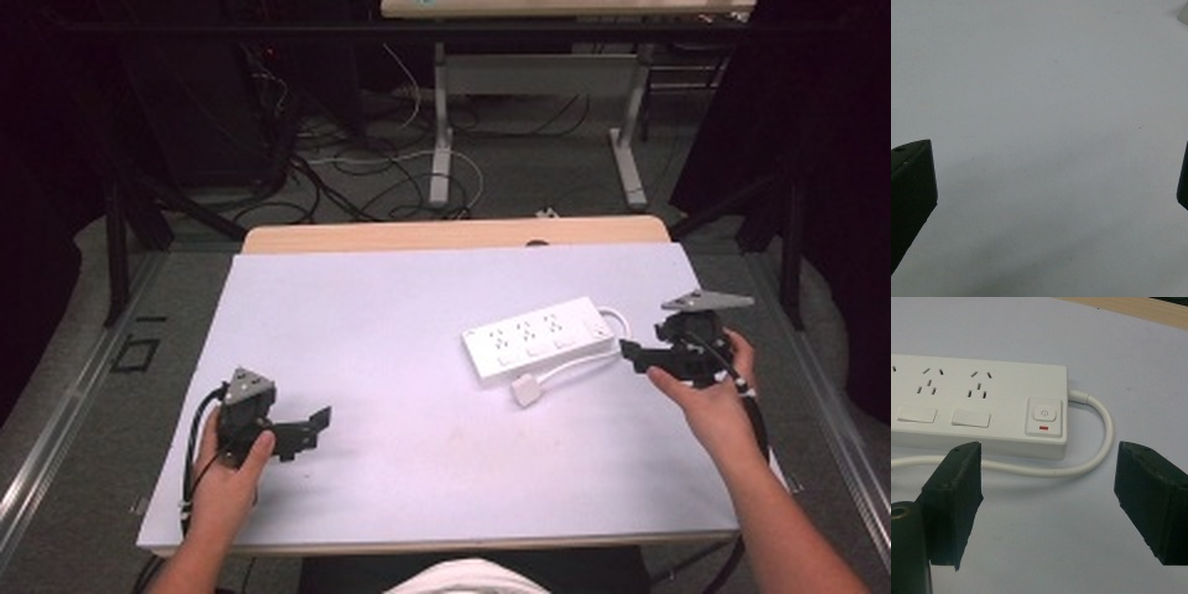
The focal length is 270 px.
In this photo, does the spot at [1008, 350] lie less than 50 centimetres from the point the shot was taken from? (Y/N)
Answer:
Y.
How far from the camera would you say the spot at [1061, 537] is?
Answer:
19.4 centimetres.
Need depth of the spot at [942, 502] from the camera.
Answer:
6.9 centimetres.
